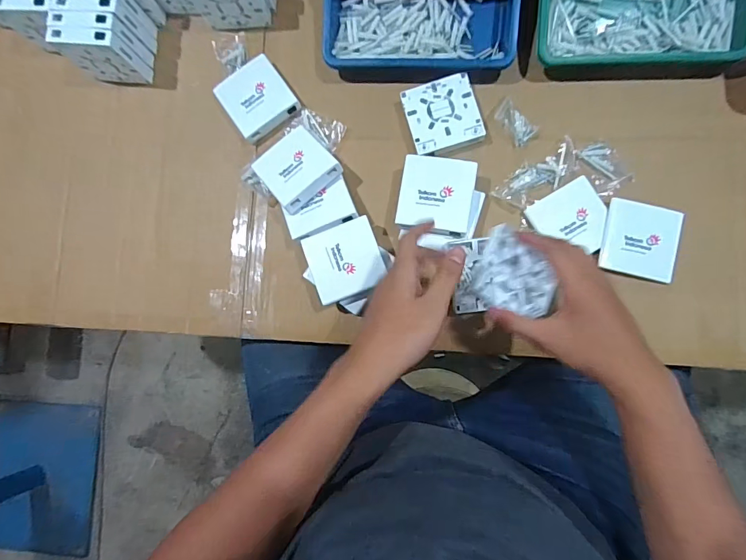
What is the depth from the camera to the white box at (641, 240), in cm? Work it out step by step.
Edges: (604, 233), (678, 248)
Real size across the line of sight ≈ 9.0 cm
Size in the image = √((678 - 604)² + (248 - 233)²) = 76 px
Focal length ≈ 420 px
Distance from the camera = focal length × real size / size in the image = 420 × 9.0 / 76 = 49.7 cm
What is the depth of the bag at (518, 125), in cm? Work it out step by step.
Edges: (498, 104), (533, 139)
Real size across the line of sight ≈ 6.1 cm
Size in the image = √((533 - 498)² + (139 - 104)²) = 49 px
Distance from the camera = focal length × real size / size in the image = 420 × 6.1 / 49 = 52.3 cm
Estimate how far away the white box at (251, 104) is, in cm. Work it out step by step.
Edges: (237, 70), (277, 127)
Real size across the line of sight ≈ 9.3 cm
Size in the image = √((277 - 237)² + (127 - 70)²) = 70 px
Distance from the camera = focal length × real size / size in the image = 420 × 9.3 / 70 = 55.8 cm
